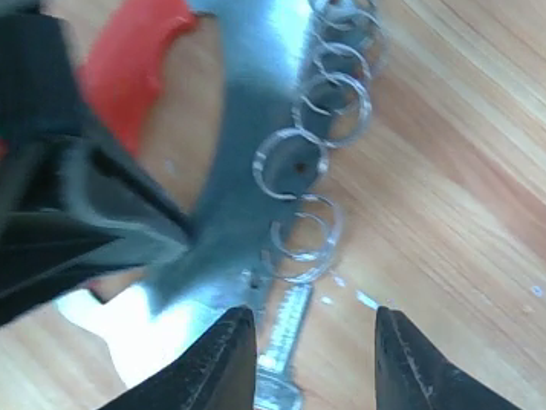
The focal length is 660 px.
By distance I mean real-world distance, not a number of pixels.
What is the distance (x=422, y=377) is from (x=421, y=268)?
4.53 inches

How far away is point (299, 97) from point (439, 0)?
55mm

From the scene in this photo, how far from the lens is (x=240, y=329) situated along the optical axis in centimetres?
12.8

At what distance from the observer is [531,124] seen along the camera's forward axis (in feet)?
0.67

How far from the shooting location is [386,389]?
11.1 centimetres

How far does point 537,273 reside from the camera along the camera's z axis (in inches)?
7.96

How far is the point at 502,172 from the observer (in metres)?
0.21

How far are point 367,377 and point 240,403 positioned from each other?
9.9cm

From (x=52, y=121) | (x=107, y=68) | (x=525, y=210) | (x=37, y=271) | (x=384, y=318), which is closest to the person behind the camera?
(x=52, y=121)

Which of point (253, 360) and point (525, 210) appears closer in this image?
point (253, 360)

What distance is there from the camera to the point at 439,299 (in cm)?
20.7

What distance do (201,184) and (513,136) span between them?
103 mm

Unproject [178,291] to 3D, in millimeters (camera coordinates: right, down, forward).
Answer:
(-31, 29, 222)

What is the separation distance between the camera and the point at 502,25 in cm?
20.9

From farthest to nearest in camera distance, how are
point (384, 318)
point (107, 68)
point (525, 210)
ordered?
point (107, 68) > point (525, 210) > point (384, 318)

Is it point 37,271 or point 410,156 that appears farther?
point 410,156

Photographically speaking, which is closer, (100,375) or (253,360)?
(253,360)

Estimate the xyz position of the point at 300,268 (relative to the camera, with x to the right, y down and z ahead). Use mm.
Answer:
(9, 21, 216)

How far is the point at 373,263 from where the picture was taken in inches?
8.34

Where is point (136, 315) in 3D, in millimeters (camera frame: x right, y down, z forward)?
(-46, 38, 225)

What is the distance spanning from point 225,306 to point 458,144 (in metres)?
0.09

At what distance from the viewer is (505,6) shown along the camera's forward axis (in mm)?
209

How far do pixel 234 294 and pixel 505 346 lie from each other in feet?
0.29
